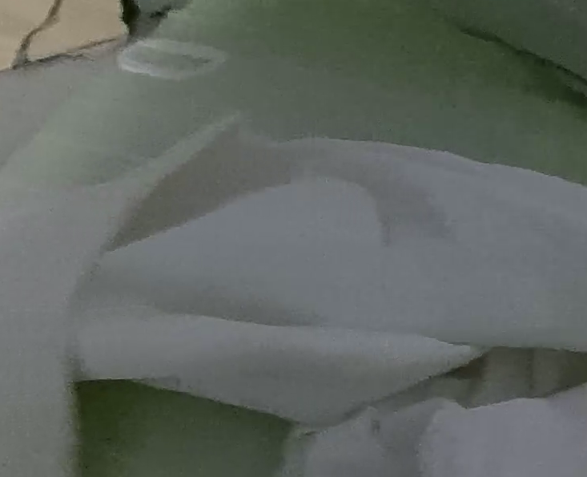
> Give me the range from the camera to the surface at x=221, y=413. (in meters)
0.258 m
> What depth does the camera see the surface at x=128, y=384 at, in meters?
0.268 m
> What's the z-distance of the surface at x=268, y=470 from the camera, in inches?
9.3 in
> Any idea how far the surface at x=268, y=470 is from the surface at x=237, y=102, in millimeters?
265 mm
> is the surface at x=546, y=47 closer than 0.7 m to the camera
Yes
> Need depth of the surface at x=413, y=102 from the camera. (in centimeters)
42.4 cm
